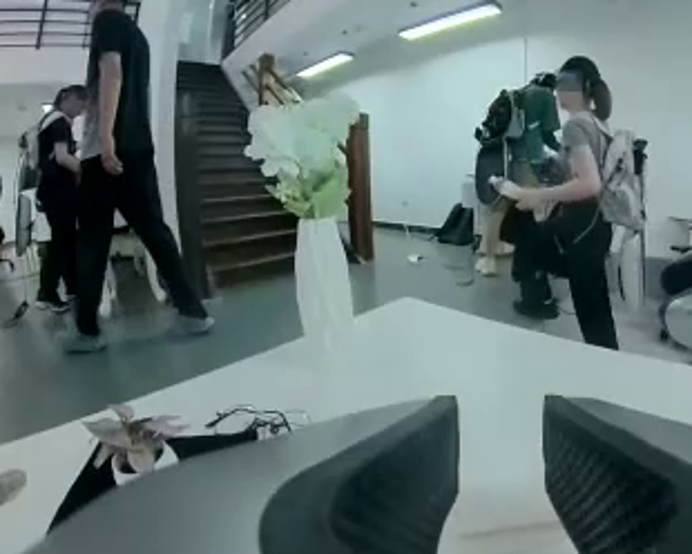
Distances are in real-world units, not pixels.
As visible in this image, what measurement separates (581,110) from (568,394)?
4.281 feet

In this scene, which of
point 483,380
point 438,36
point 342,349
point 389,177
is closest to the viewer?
point 483,380

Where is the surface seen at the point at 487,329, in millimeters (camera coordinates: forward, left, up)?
(547, -235, -96)

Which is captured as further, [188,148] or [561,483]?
[188,148]

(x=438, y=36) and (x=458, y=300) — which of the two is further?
(x=438, y=36)

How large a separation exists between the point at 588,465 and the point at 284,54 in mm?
5277

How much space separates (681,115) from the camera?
1.46 m

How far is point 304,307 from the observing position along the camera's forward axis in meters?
0.48

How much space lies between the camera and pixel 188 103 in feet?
7.17

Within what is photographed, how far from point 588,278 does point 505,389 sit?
113.1 centimetres

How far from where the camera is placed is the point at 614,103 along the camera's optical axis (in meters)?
1.87

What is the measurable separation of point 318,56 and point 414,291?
12.717 feet

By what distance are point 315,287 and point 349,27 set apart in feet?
13.70

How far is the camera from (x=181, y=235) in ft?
7.63

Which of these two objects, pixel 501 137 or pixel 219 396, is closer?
pixel 219 396

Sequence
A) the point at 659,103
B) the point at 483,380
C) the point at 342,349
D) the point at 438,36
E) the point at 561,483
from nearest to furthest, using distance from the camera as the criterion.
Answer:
the point at 561,483
the point at 483,380
the point at 342,349
the point at 659,103
the point at 438,36

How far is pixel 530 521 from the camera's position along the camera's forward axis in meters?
0.22

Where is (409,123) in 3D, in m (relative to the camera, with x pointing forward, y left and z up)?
(3.724, -0.651, 1.791)

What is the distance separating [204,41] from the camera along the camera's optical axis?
5026 millimetres

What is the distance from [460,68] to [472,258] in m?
2.06

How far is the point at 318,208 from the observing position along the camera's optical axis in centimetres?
44.0

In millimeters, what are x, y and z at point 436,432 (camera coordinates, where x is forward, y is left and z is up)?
(98, -24, -48)

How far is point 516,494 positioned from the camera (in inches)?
9.74
